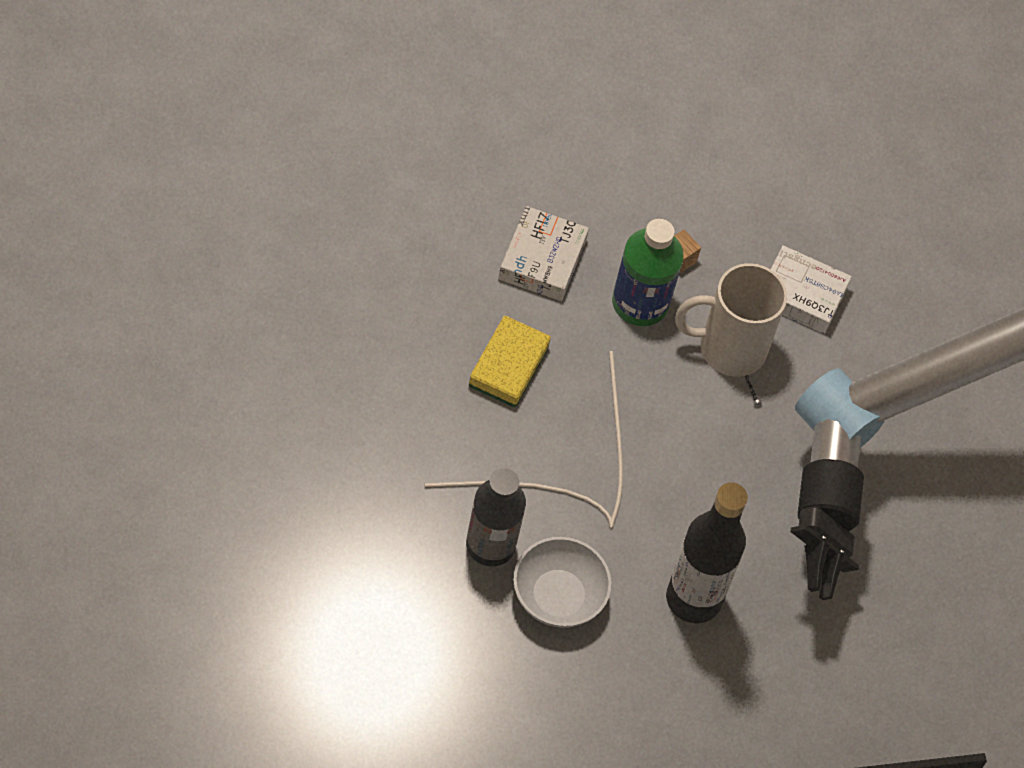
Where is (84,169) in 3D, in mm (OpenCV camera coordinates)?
(-475, -238, 3055)

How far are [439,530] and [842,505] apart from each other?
16.55 inches

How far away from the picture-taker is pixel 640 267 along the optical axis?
2.94 meters

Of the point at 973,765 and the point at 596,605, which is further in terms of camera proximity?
the point at 596,605

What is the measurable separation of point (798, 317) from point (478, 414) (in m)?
0.38

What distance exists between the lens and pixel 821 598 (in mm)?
2805

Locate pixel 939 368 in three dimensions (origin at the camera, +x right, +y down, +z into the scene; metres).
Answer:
(0.441, -0.016, 2.841)

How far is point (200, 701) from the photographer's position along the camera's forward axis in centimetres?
275.8

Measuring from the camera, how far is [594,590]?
285.2cm

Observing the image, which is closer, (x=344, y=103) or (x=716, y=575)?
(x=716, y=575)

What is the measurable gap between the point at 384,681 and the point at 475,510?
0.644 ft

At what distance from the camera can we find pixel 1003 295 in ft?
10.17

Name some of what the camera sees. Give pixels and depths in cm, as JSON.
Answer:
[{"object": "bowl", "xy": [562, 582], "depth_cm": 286.0}, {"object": "box", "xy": [543, 253], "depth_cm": 303.1}]

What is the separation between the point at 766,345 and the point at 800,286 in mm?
109

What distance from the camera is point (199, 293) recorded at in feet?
9.82

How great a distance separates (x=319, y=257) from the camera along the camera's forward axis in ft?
9.94

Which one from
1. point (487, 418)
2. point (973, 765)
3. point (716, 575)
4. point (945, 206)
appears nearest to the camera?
point (973, 765)

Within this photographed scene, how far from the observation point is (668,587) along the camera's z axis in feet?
9.37
